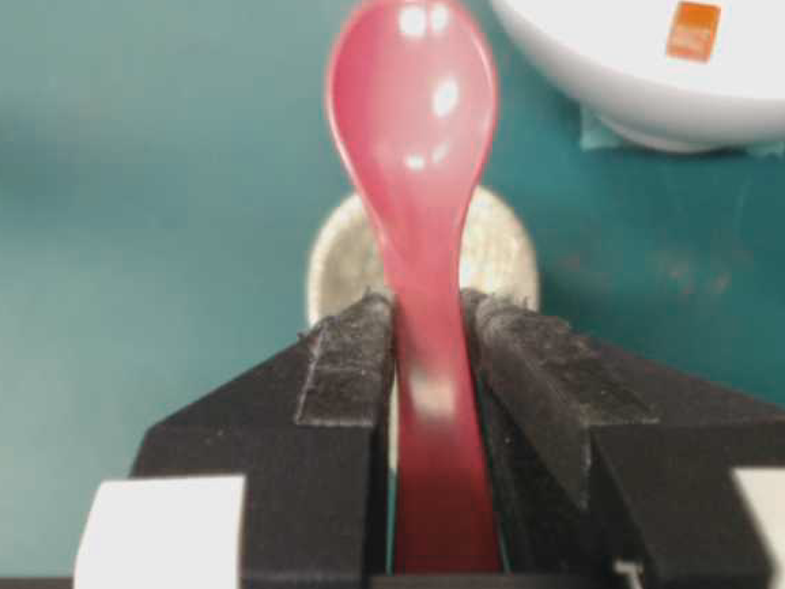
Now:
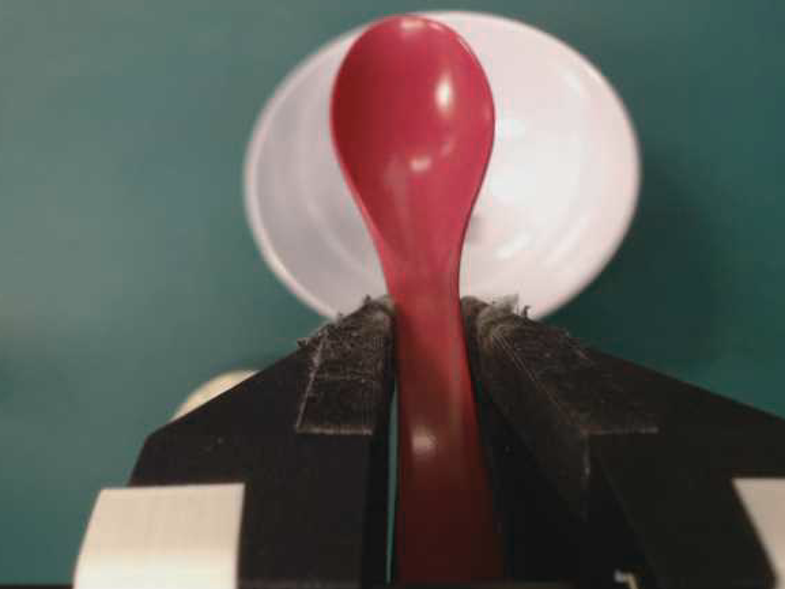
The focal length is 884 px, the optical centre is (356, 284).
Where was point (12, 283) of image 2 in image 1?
[121, 91]
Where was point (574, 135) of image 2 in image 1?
out of view
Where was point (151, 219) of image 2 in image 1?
[304, 41]
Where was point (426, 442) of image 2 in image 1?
moved
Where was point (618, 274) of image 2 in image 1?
out of view
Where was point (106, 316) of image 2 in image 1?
[238, 136]
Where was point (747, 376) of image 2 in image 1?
out of view
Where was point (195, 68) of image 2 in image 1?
out of view
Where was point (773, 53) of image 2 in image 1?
out of view
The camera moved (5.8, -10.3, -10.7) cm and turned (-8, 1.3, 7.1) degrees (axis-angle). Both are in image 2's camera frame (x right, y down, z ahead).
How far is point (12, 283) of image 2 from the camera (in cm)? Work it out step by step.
Same point in image 1: (121, 91)
Lens distortion: small
Without the rotation = (121, 91) rotated by (8, -1.3, -7.1) degrees = (59, -11)
Parallax in y = -11 - 283 = -294 px
Pixels from centre = -11 - 284 = -295 px
Depth = (focal length * move down - pixels from centre * move ahead) / parallax = (884 * (-10.3) - (-295) * (-10.7)) / (-294) = (-9105.2 - 3156.5) / (-294) = -12261.7 / (-294) = 41.7 cm
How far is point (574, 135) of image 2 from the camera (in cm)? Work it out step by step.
Same point in image 1: out of view, so can't triangulate
Depth: about 38.1 cm
